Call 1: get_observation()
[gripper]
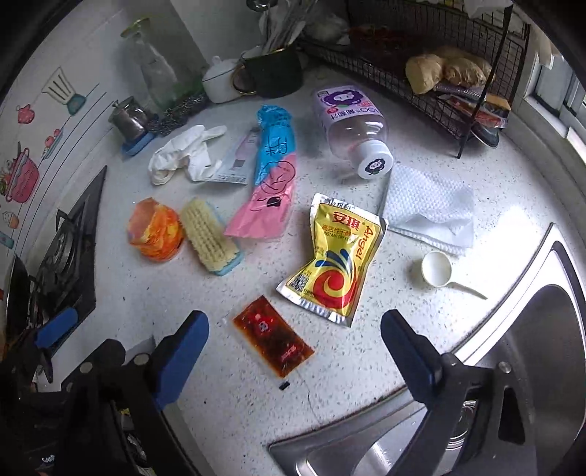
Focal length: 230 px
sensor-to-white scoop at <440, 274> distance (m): 0.156
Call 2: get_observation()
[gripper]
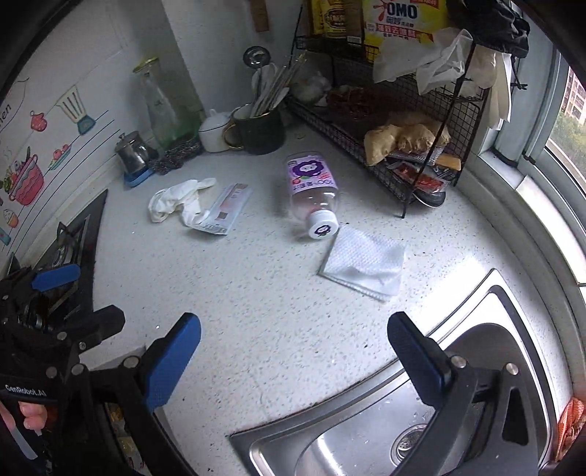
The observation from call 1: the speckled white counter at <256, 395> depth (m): 0.163
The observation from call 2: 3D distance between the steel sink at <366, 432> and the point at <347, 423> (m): 0.024
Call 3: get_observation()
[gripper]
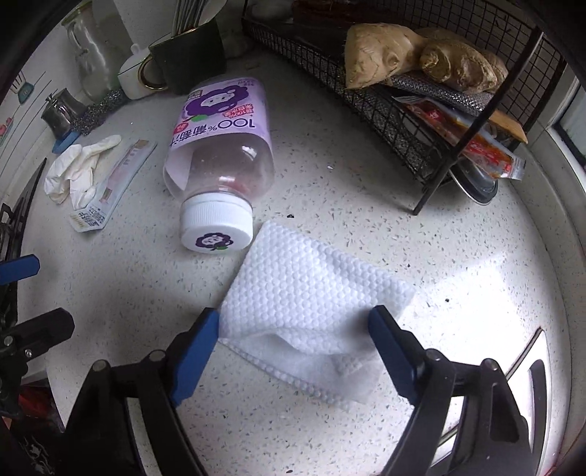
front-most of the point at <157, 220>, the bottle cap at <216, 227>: bottle cap at <216, 227>
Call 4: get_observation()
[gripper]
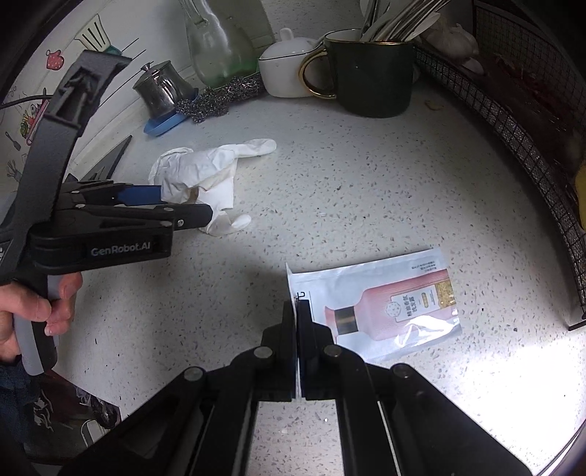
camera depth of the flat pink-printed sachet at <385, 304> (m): 0.122
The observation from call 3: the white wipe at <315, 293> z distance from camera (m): 0.112
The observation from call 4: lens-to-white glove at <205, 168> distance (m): 0.160
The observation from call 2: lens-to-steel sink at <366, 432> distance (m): 0.157
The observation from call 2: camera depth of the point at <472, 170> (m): 0.257
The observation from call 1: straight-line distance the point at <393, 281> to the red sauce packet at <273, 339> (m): 0.111
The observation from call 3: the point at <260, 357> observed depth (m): 0.106
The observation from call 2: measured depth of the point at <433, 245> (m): 0.249
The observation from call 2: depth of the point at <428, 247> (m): 0.248
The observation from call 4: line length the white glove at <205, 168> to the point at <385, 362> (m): 0.186
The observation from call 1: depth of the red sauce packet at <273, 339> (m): 0.175
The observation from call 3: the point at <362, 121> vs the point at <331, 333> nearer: point at <331, 333>
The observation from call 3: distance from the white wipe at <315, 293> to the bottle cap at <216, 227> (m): 0.059
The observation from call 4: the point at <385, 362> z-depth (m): 0.108
